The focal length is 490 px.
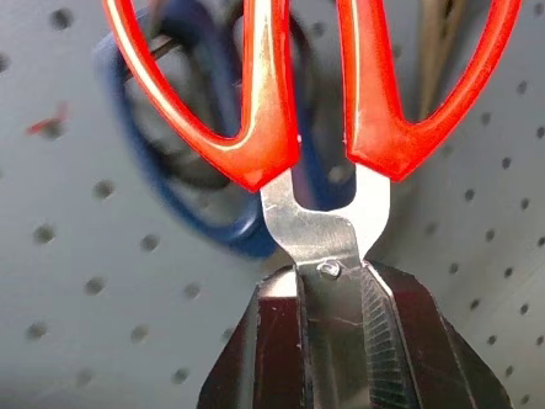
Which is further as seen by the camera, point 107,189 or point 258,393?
point 107,189

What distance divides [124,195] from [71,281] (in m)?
0.036

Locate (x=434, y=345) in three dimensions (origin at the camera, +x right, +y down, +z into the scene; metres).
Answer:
(0.024, 0.021, 0.068)

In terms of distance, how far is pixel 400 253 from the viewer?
8.28 inches

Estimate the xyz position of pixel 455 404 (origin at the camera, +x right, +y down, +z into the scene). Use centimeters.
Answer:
(2.4, 2.6, 6.1)

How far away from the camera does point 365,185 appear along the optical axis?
94 millimetres

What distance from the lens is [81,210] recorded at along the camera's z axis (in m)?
0.166

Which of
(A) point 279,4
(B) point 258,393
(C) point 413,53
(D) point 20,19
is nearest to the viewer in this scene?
(B) point 258,393

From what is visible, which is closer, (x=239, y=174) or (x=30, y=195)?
(x=239, y=174)

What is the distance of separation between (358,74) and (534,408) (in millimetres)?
255

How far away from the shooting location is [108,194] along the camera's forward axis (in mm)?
166

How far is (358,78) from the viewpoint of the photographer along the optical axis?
0.301 ft

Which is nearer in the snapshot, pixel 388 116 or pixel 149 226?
pixel 388 116

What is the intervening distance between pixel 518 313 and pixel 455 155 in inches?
3.75

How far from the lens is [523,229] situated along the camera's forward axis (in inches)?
9.14

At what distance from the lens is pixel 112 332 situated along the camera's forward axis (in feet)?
0.579

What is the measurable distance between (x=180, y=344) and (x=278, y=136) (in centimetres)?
11.9

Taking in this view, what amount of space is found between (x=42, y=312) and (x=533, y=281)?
22.6 cm

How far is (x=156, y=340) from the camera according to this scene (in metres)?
0.181

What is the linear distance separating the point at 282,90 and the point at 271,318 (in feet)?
0.138

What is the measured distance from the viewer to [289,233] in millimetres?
97

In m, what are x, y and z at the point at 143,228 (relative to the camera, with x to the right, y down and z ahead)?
(-0.045, 0.009, 0.171)

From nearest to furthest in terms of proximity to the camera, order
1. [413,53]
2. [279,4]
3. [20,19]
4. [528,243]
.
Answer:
1. [279,4]
2. [20,19]
3. [413,53]
4. [528,243]
